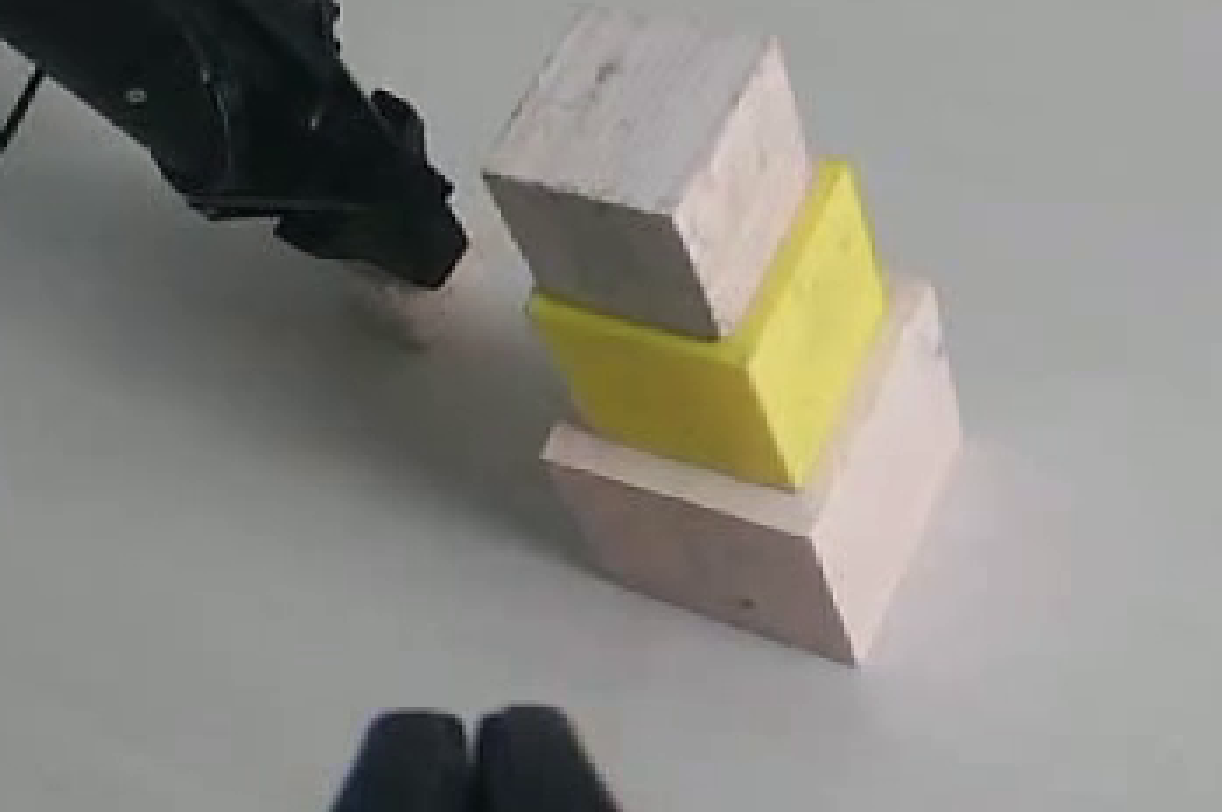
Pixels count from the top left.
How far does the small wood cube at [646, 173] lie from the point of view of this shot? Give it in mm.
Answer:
358 millimetres
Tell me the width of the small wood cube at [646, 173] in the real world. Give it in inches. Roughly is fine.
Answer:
3 inches
